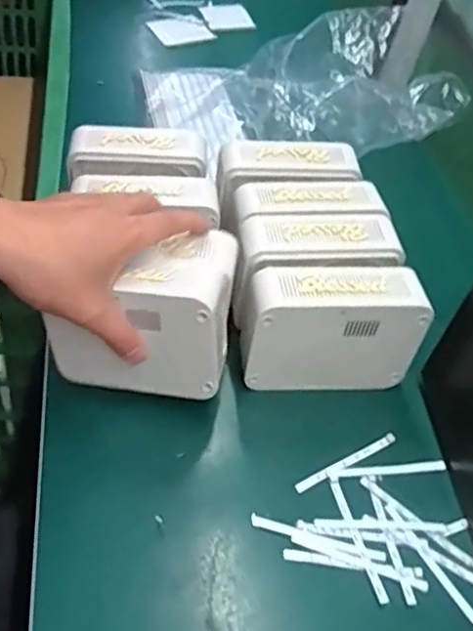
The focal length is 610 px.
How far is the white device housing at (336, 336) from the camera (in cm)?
47.1
